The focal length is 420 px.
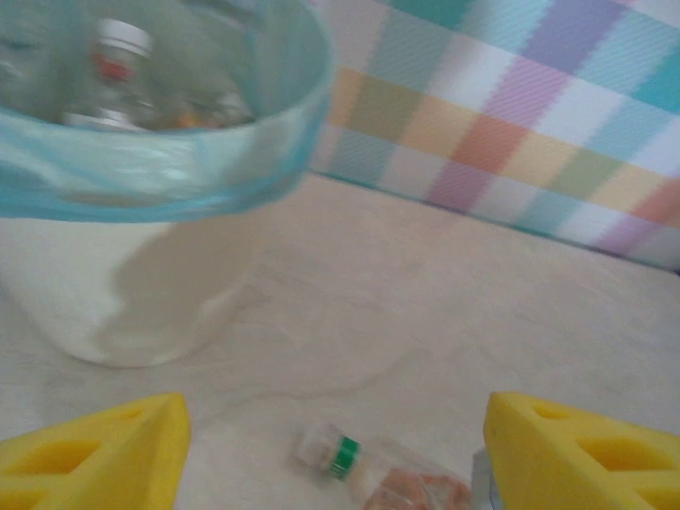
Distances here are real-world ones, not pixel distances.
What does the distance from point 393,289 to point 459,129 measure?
260 millimetres

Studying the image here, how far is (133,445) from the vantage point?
0.226ft

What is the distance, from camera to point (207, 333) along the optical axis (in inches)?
16.39

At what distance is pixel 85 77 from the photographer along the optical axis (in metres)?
0.357

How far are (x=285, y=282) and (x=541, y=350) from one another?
0.370 metres

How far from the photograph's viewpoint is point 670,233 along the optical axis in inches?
29.96

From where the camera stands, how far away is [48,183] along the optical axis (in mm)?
179

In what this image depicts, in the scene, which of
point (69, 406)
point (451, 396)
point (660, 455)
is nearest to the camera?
point (660, 455)

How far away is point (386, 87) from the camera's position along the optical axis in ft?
1.870

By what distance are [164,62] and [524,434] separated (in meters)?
0.415

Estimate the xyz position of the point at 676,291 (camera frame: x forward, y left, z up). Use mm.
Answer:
(772, -640, -66)

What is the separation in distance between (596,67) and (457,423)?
0.483 m

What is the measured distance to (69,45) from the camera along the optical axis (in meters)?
0.342

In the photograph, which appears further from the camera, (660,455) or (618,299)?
(618,299)

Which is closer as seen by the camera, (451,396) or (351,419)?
(351,419)

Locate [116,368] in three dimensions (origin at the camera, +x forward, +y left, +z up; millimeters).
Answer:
(400, 210, -108)

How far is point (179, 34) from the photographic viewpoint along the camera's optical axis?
36.9 cm

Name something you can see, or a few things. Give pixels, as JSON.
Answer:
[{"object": "green neck ring", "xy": [342, 455]}]
